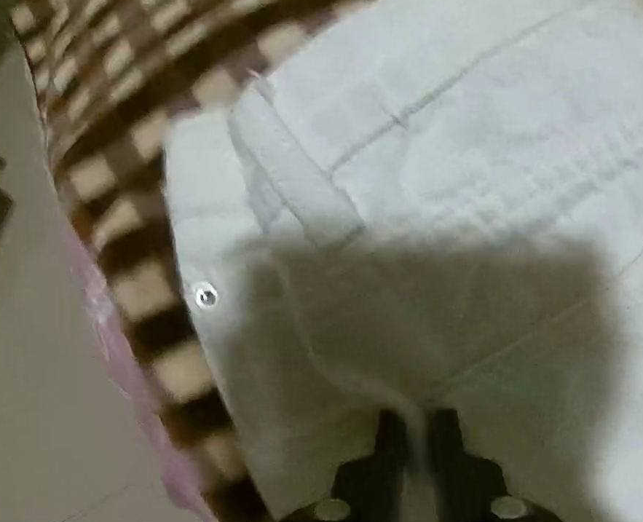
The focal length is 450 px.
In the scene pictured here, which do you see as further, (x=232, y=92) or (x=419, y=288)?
(x=232, y=92)

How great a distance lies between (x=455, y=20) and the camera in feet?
0.431

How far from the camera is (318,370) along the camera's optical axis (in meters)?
0.126

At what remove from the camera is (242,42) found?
163mm

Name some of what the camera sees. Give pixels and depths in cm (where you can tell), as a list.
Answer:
- pants [519, 218]: 12.4 cm
- small metal rivet [206, 294]

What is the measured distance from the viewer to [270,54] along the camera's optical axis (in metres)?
0.160

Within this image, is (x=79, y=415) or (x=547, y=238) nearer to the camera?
(x=547, y=238)

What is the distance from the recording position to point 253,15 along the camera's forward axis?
16.6cm

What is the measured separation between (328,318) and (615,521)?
11.7 centimetres

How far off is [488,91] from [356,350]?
0.091 metres

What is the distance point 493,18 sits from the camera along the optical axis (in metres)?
0.130

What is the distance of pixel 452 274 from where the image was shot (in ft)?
0.414

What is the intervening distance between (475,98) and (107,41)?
16.8 centimetres

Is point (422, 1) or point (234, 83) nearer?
point (422, 1)

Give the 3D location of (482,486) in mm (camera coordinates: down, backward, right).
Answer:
(46, -78, 31)

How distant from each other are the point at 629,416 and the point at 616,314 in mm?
34

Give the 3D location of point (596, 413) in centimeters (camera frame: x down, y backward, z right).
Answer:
(4.7, -11.2, 8.3)

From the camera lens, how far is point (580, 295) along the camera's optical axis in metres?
0.119
